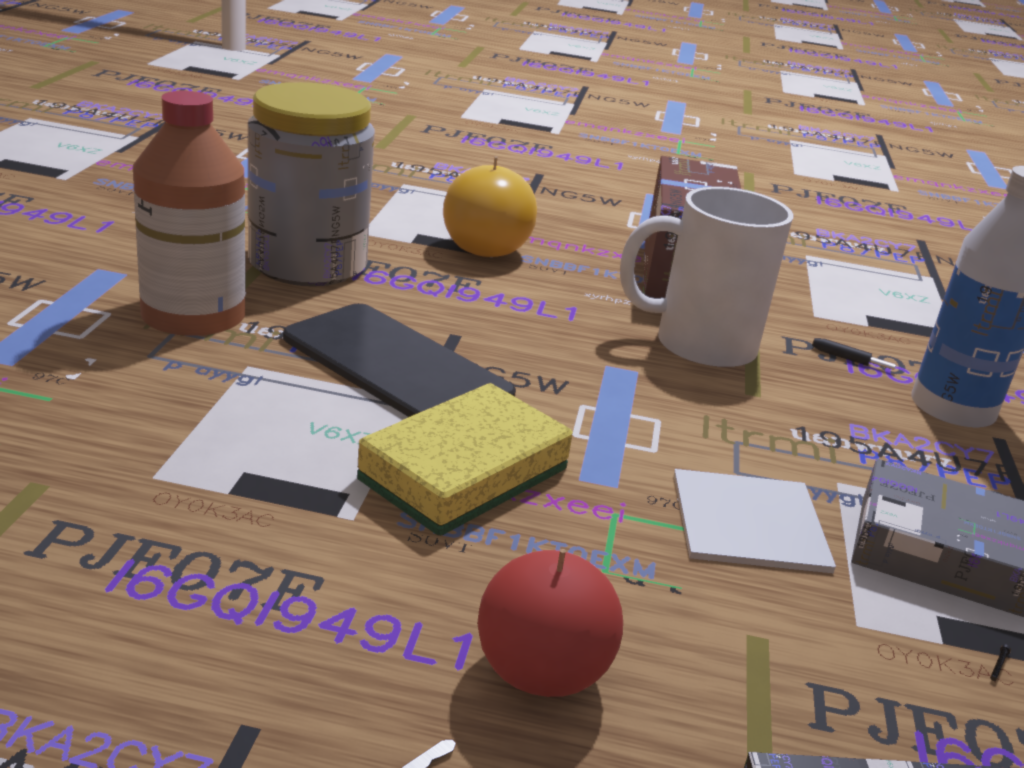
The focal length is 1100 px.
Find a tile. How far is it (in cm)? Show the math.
Position in the image: (751, 521)
Opposite edges: (681, 513), (821, 528)
Size in the image = √((821 − 681)² + (528 − 513)²) = 141 px
Real size ≈ 7.7 cm
Distance = focal length × real size / size in the image = 1100 × 7.7 / 141 = 60.1 cm
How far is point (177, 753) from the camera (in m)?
0.422
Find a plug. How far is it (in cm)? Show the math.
Position in the image: (848, 353)
Opposite edges: (813, 341), (895, 367)
Size in the image = √((895 − 813)² + (367 − 341)²) = 86 px
Real size ≈ 5.9 cm
Distance = focal length × real size / size in the image = 1100 × 5.9 / 86 = 75.5 cm
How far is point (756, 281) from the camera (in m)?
0.729
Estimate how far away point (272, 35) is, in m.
1.418
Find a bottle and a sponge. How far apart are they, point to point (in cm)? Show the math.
Bottle: pixel (190, 223), depth ≈ 67.0 cm
Sponge: pixel (463, 457), depth ≈ 57.5 cm
Gap in the image plane ≈ 21.8 cm
Depth gap = 67.0 − 57.5 = 9.5 cm
Distance = √(gap in the image plane² + depth gap²) = √(21.8² + 9.5²) = 23.8 cm
